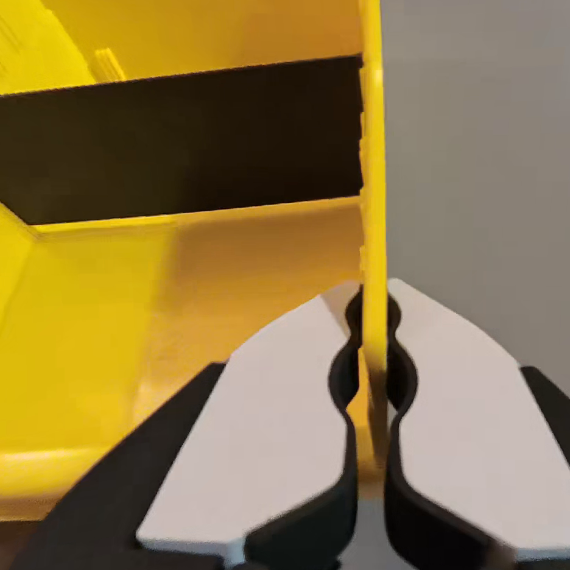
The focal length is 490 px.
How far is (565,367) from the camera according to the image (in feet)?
0.286

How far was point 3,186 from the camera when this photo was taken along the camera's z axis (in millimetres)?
266

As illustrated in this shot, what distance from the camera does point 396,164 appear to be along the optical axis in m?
0.266

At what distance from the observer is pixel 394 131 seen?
0.923 ft

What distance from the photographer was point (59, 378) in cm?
24.0

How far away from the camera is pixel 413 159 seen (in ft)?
0.867

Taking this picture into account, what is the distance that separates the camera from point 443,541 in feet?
0.218

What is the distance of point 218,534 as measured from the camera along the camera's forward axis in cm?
6.9
